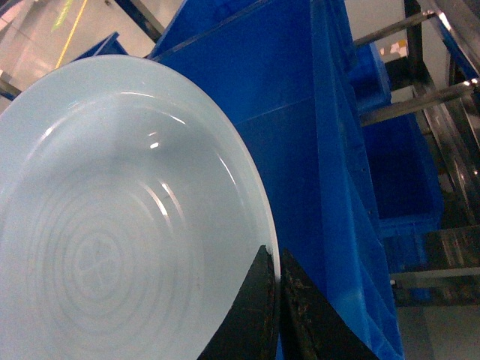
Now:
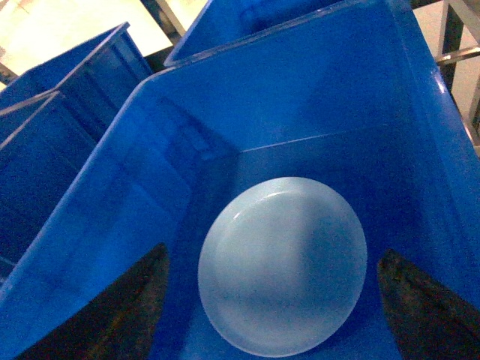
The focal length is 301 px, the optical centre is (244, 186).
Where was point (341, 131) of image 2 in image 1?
[299, 100]
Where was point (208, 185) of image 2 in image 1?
hidden
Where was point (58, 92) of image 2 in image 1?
hidden
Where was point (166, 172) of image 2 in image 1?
hidden
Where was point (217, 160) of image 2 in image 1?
hidden
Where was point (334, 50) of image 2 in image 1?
[277, 31]
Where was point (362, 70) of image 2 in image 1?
[303, 45]
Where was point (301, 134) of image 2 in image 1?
[267, 107]
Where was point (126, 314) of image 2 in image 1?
on the gripper
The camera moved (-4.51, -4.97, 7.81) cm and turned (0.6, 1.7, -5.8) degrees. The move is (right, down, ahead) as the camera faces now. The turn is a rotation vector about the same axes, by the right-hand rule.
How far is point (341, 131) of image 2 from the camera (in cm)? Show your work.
In image 1: (299, 100)
Lens distortion: small
Without the rotation = (299, 100) rotated by (-0.6, -1.7, 5.8) degrees = (298, 109)
Parallax in x = 298 - 341 = -43 px
Pixels from centre = 298 - 244 = 54 px
Depth = (focal length * move right - pixels from centre * move ahead) / parallax = (301 * (-4.51) - 54 * 7.81) / (-43) = (-1357.51 - 421.74) / (-43) = -1779.25 / (-43) = 41.4 cm
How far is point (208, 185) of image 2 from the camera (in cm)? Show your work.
In image 1: hidden, so can't triangulate
Depth ≈ 46.4 cm
